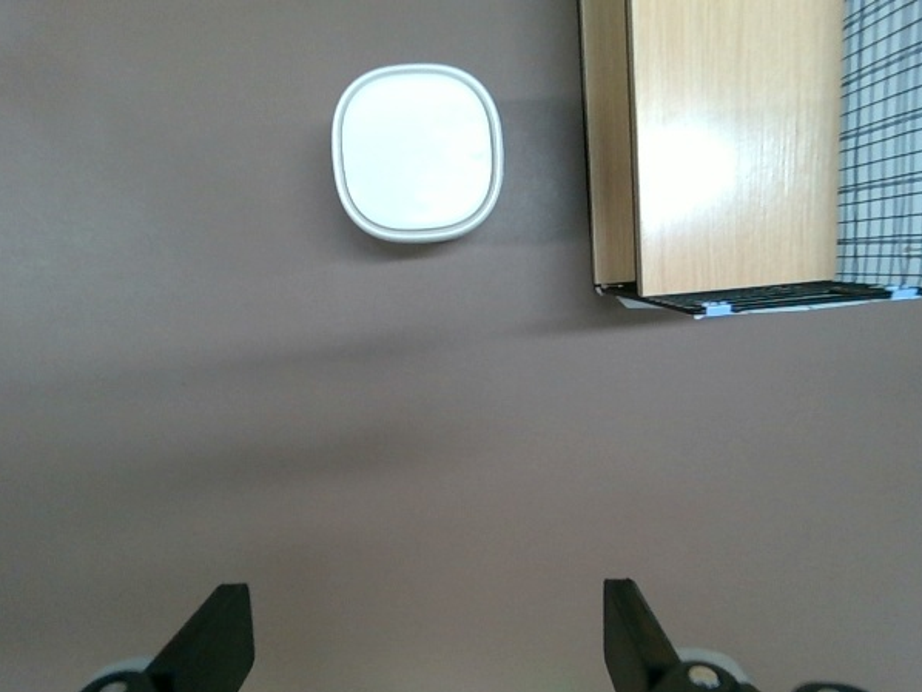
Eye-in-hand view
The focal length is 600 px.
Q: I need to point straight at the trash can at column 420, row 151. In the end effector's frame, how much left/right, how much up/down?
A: 3.1 cm left / 18.2 cm up
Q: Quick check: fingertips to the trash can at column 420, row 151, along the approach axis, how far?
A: 32.5 cm
